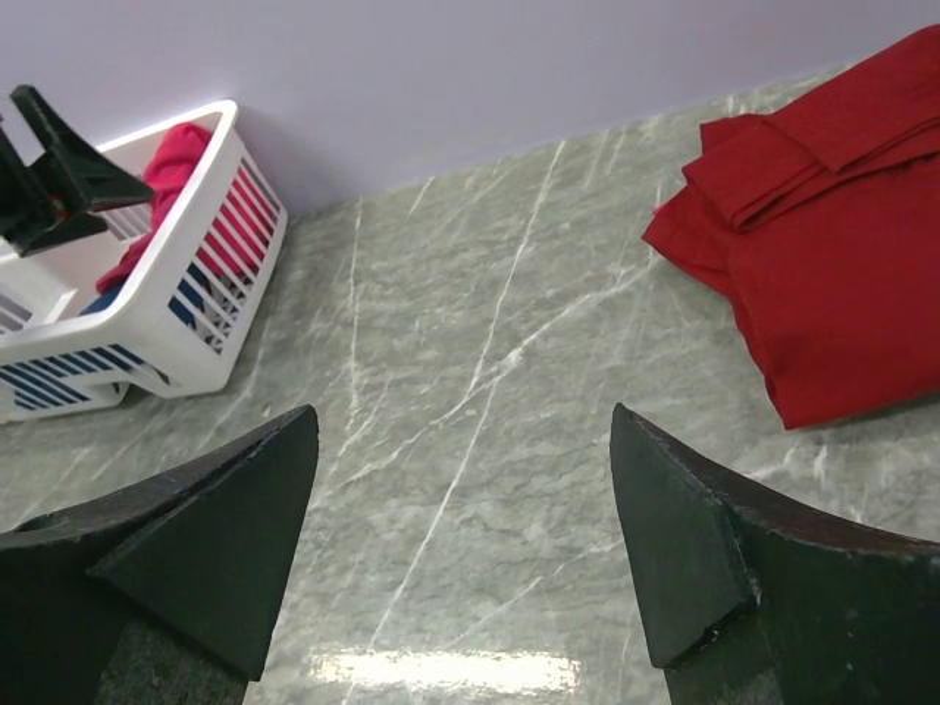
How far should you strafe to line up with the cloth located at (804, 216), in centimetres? right: 20.3 centimetres
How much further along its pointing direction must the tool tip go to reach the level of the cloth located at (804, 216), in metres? about 0.210 metres
